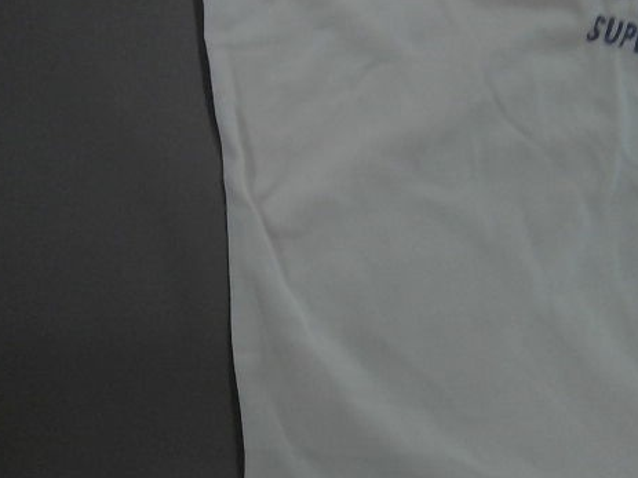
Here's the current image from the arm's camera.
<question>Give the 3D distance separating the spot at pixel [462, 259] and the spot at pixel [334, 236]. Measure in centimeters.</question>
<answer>4.9</answer>
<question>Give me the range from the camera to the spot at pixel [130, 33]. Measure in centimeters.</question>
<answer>21.7</answer>
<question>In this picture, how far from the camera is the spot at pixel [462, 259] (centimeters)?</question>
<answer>23.8</answer>
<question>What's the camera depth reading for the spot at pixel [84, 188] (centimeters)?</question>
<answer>21.1</answer>
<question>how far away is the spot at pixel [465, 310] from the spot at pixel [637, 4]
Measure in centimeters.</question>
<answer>13.7</answer>
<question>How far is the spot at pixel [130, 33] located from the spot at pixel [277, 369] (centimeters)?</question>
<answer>12.6</answer>
